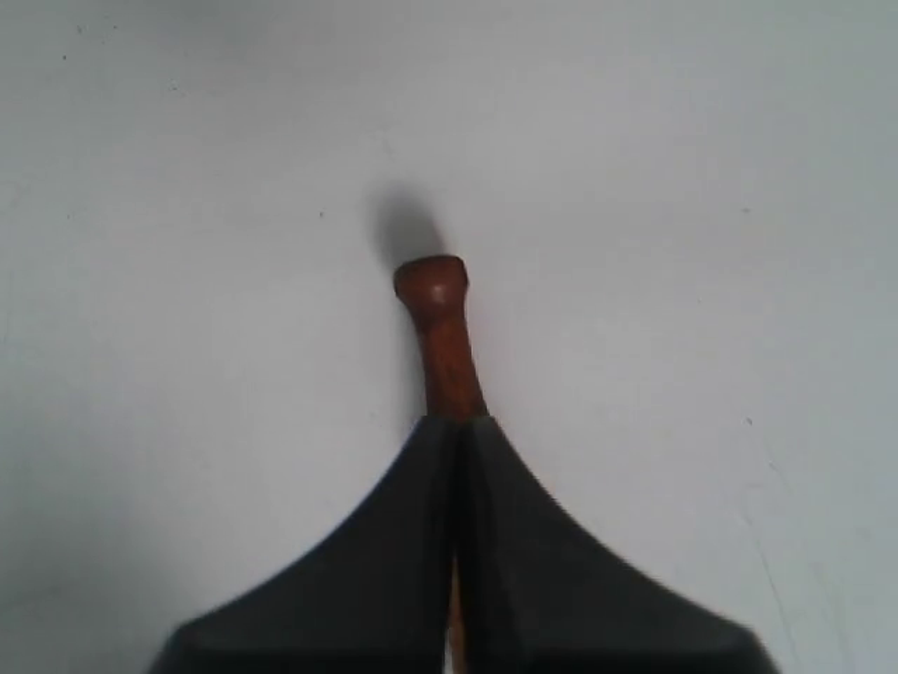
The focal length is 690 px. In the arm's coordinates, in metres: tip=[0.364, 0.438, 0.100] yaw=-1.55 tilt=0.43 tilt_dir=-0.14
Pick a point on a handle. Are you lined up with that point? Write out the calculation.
Handle: pixel (431, 284)
Spot straight below the gripper: (420, 433)
Offset right in the picture ≈ 0.001 m
Offset up in the picture ≈ 0.046 m
Picture right, in the arm's axes = (cos(yaw), sin(yaw)) = (cos(-1.55), sin(-1.55)) = (0.021, -1.000)
Picture up, in the arm's axes = (-sin(yaw), cos(yaw)) = (1.000, 0.021)
Move = offset right × picture right + offset up × picture up = 0.001 × (0.021, -1.000) + 0.046 × (1.000, 0.021) = (0.046, 0.000) m
Goal = tip + move = (0.364, 0.438) + (0.046, 0.000) = (0.410, 0.438) m
Distance to move = √(0.046² + 0.000²) = 0.046 m
Lined up (within 0.02 m)? 0.046 ≥ 0.02, so no
